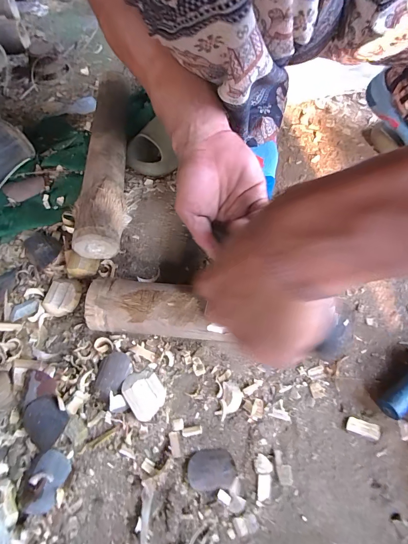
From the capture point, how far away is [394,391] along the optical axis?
1.133 ft

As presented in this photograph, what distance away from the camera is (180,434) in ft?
1.188

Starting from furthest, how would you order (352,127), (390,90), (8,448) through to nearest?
(352,127), (390,90), (8,448)

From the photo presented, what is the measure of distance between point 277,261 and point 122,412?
310 millimetres

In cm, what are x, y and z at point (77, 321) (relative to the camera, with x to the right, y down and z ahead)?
(-17.6, 7.0, 42.4)

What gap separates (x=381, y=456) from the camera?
33.7 centimetres

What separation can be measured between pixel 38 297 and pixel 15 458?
19.6 centimetres

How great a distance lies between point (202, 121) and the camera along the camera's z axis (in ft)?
0.921

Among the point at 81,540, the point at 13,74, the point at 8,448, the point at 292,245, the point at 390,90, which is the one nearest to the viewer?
the point at 292,245

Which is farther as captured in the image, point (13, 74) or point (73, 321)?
point (13, 74)

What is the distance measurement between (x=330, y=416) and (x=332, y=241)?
12.13 inches

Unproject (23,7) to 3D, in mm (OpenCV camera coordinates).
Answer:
(-519, -762, 872)

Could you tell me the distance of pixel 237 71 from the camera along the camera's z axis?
0.214m

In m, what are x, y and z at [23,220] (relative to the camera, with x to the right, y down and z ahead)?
(-0.281, -0.080, 0.471)

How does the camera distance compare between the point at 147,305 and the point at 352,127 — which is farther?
the point at 352,127

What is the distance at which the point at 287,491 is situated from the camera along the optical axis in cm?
33.1

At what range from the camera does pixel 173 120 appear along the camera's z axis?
11.61 inches

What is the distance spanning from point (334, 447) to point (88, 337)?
33.1cm

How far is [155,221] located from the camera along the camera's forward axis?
0.502 metres

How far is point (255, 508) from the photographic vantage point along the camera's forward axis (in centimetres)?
32.5

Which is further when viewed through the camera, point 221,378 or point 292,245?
point 221,378

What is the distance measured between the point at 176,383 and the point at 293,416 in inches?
5.77

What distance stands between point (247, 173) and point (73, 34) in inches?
33.16
